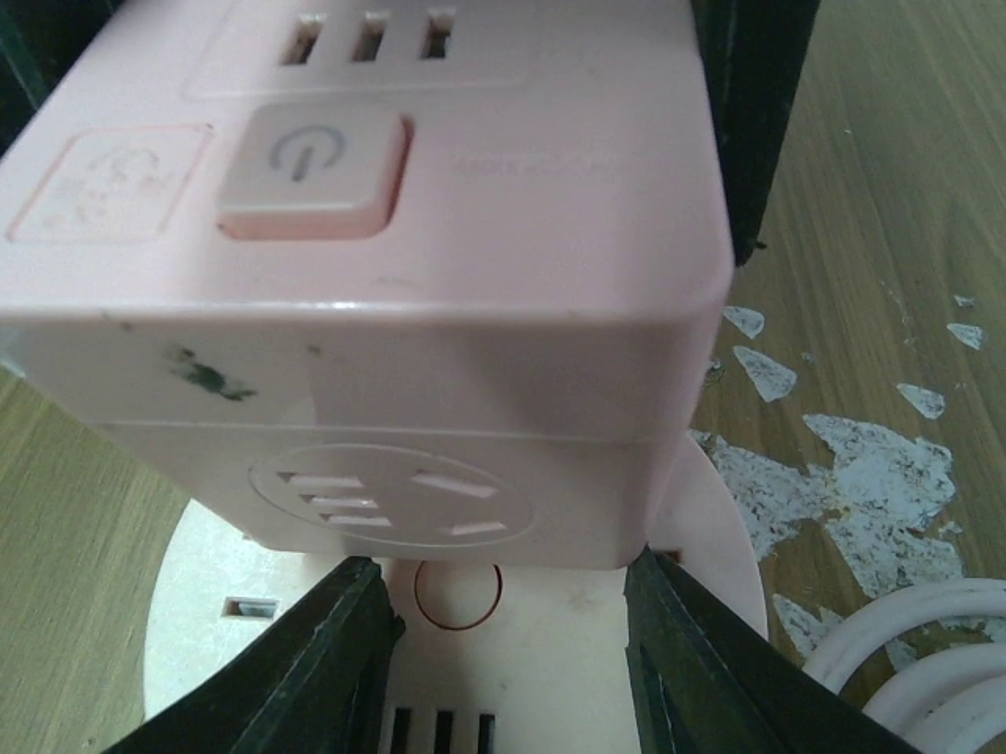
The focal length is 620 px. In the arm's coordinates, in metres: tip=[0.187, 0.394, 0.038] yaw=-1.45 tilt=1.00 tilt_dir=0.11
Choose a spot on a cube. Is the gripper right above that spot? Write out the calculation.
Cube: pixel (393, 314)
Spot straight below the gripper: (508, 590)
Gap right in the image ≈ -0.009 m
Gap up in the image ≈ 0.003 m
Image right, in the arm's axes = (cos(yaw), sin(yaw)) = (cos(-1.45), sin(-1.45)) = (0.121, -0.993)
Image up, in the arm's axes = (-sin(yaw), cos(yaw)) = (0.993, 0.121)
Move = gap right · image right + gap up · image up = -0.009 · (0.121, -0.993) + 0.003 · (0.993, 0.121) = (0.002, 0.009) m
New position = tip + move = (0.187, 0.394) + (0.002, 0.009) = (0.189, 0.403) m
Length of the move = √(0.002² + 0.009²) = 0.009 m
Lined up (within 0.02 m)? 0.009 < 0.02, so yes
